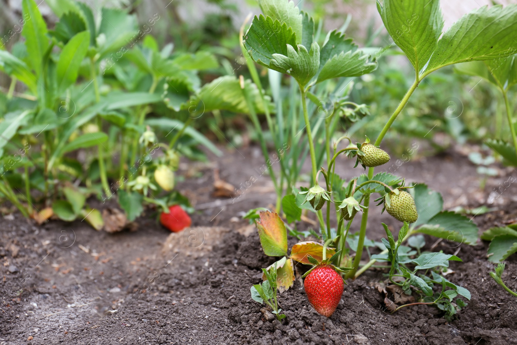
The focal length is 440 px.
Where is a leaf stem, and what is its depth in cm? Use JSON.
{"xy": [371, 176], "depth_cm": 31.6}
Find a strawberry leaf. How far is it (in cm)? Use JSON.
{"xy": [451, 228], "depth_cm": 36.5}
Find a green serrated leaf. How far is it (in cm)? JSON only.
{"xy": [226, 97], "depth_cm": 43.8}
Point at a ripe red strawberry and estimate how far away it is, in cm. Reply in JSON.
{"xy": [324, 288], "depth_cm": 28.8}
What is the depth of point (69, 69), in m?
0.43
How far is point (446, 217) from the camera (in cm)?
36.9
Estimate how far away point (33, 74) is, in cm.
45.4
